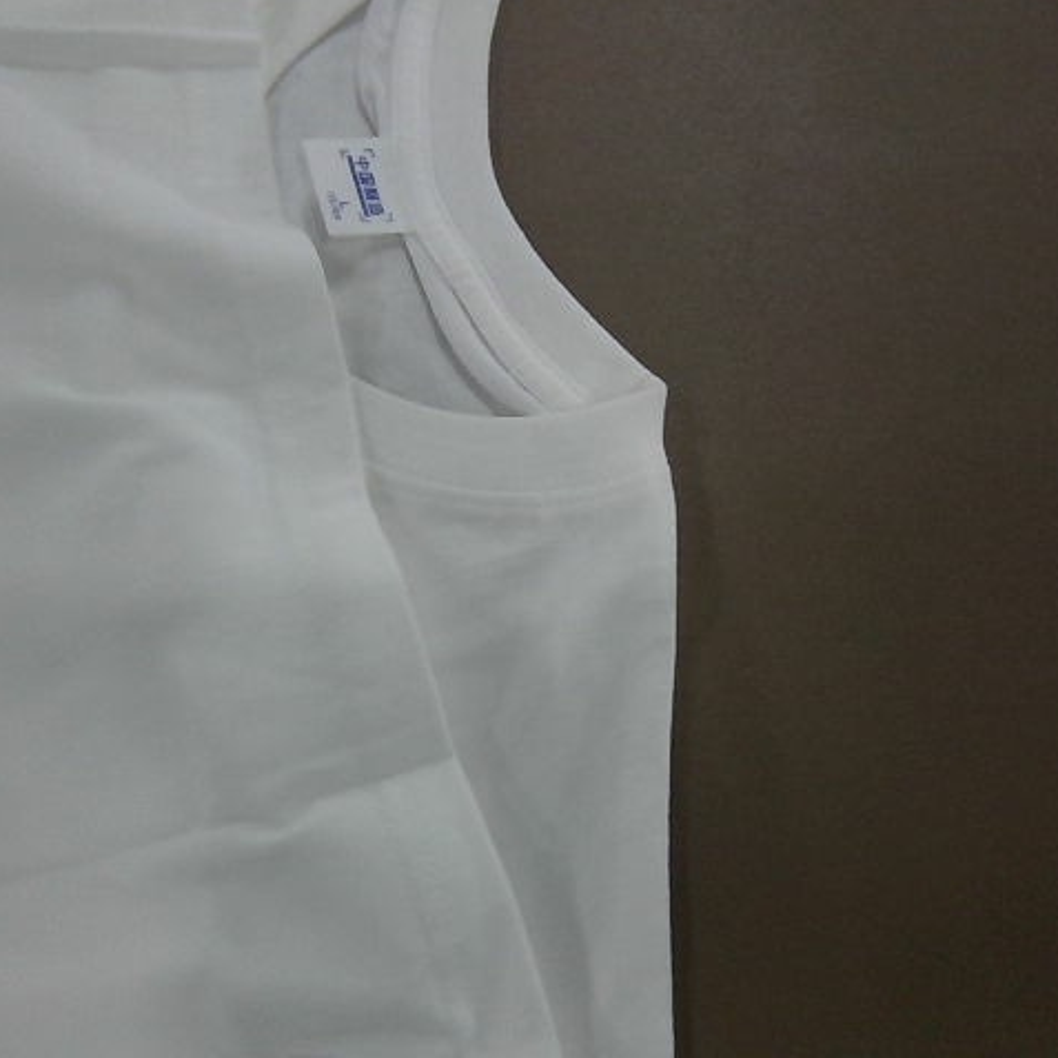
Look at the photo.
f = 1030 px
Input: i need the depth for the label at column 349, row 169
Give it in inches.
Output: It's about 11.3 inches away.
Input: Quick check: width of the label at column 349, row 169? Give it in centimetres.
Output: 2.1 centimetres, roughly.
